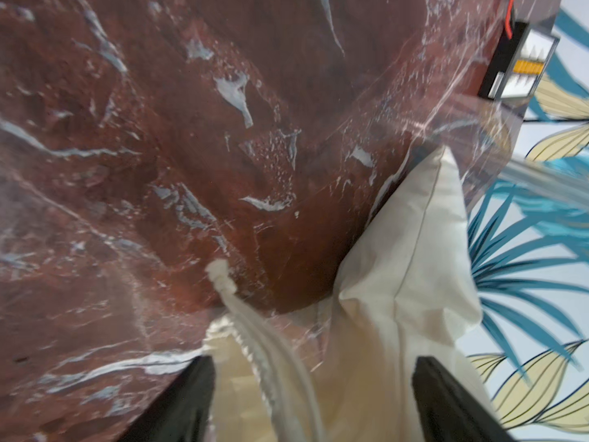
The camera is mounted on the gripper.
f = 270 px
What's the camera depth reading for pixel [331, 81]?
approximately 6.0 inches

What's the range from the camera to pixel [29, 138]?
approximately 3.6 inches

How much distance separates the camera from pixel [587, 57]?
approximately 13.5 inches

What is the distance between the camera and pixel [22, 295]?
approximately 4.5 inches

Please determine how far apart pixel [22, 295] and pixel [486, 172] are.
approximately 22.0 inches

Which one is farther, camera-wise: pixel [205, 296] or pixel [486, 172]?
pixel [486, 172]

Depth to pixel [571, 250], please.
approximately 18.0 inches

